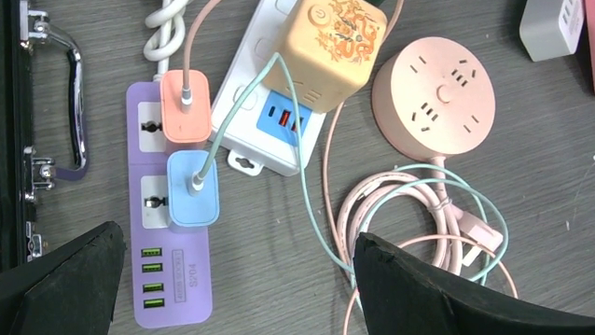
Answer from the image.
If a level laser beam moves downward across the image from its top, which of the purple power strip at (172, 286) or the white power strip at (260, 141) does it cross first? the white power strip
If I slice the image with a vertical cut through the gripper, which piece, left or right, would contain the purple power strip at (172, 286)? left
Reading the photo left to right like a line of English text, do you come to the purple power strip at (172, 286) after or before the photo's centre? before
